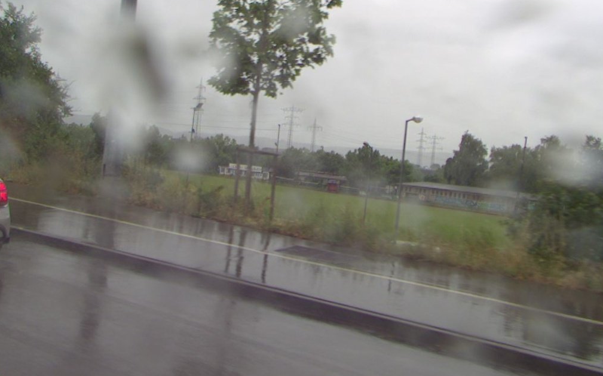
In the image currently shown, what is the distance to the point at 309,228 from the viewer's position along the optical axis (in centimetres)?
1176

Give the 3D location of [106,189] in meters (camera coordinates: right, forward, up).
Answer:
(-4.66, 13.79, -0.04)

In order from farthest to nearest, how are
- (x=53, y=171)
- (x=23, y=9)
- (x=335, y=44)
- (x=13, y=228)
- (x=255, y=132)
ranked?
(x=23, y=9) > (x=53, y=171) > (x=255, y=132) > (x=335, y=44) > (x=13, y=228)

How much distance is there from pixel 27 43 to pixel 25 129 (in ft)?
31.0

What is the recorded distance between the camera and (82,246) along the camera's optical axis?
824 centimetres

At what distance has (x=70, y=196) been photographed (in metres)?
13.7

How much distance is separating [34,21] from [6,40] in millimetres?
4452

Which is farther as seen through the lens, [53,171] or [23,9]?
[23,9]

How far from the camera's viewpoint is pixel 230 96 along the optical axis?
12507mm

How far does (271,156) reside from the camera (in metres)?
13.3

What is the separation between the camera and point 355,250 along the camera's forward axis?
35.8 ft

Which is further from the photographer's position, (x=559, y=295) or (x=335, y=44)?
(x=335, y=44)

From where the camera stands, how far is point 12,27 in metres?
23.7

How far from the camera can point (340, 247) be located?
11.0 m

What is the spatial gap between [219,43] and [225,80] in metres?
1.02

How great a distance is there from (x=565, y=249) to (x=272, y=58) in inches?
262

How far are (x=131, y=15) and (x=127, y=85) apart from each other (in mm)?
1708

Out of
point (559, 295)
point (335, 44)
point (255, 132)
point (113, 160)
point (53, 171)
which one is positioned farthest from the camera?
point (53, 171)

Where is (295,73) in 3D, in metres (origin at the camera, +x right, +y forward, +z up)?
(-0.15, 13.47, 2.53)

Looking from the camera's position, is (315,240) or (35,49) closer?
(315,240)

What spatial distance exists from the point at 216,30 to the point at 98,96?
13.9 feet

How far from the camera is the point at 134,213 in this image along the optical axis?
13603 millimetres

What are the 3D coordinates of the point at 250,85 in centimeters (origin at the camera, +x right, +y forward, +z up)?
(-122, 1383, 235)
